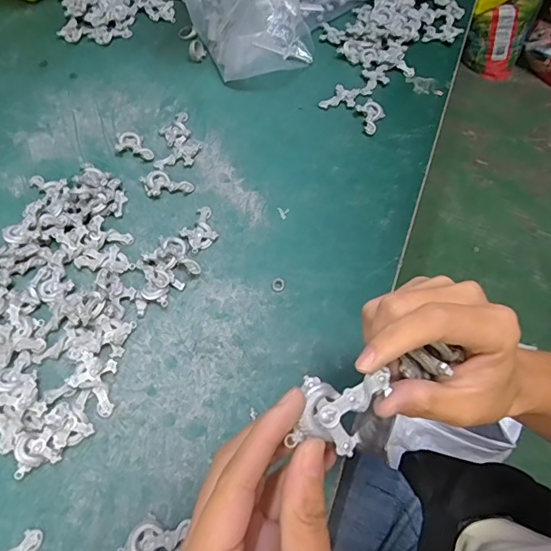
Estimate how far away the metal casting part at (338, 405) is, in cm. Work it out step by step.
Edges: (285, 446), (388, 369)
True size ≈ 5.4 cm
Size in pixels = √((388 - 285)² + (446 - 369)²) = 129 px
Focal length ≈ 470 px
Distance from the camera = focal length × true size / size in pixels = 470 × 5.4 / 129 = 19.7 cm
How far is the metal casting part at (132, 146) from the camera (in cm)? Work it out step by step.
Edges: (115, 145), (154, 157)
True size ≈ 4.3 cm
Size in pixels = √((154 - 115)² + (157 - 145)²) = 41 px
Distance from the camera = focal length × true size / size in pixels = 470 × 4.3 / 41 = 49.3 cm
